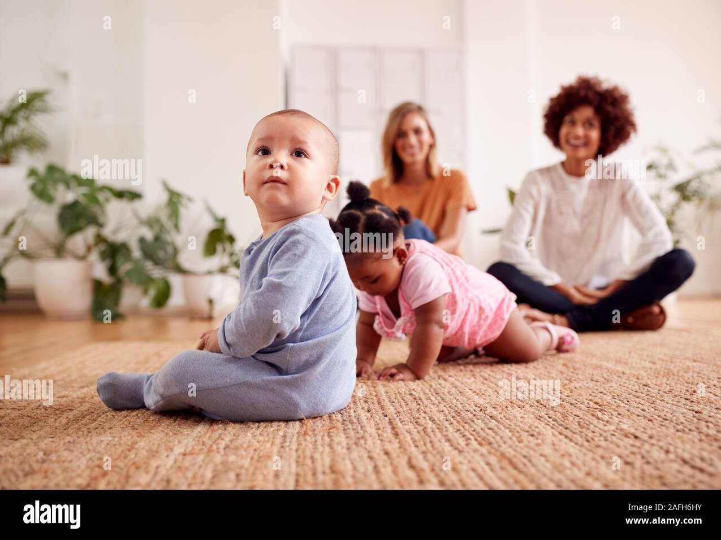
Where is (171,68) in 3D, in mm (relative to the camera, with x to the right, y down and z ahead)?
(-1219, -1297, 3854)

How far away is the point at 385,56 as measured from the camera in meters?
4.02

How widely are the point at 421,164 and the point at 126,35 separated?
8.81 ft

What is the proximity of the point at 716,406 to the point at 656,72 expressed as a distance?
423cm

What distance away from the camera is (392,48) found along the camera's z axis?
4019 millimetres

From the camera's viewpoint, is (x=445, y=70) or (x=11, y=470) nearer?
(x=11, y=470)

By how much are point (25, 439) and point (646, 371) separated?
4.01 ft

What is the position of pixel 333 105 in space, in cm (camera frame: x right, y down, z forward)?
(-18, -109, 397)

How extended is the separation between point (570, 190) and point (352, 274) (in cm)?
143

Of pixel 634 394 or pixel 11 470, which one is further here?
pixel 634 394

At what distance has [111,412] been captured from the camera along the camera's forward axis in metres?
1.03

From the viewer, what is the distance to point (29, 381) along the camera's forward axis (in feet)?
4.43

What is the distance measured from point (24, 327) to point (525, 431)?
9.18 ft

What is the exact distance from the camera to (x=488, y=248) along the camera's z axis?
13.5ft

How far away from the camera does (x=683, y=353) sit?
1.60 metres

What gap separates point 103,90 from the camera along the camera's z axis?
4.07 metres

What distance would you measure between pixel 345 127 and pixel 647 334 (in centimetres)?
246

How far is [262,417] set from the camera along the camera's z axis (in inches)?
37.3

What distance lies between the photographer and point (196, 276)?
11.1 feet

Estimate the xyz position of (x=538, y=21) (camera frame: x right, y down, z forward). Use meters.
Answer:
(1.31, -1.83, 4.40)

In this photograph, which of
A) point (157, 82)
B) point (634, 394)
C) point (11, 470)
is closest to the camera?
point (11, 470)

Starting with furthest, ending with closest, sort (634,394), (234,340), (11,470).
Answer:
(634,394) > (234,340) > (11,470)
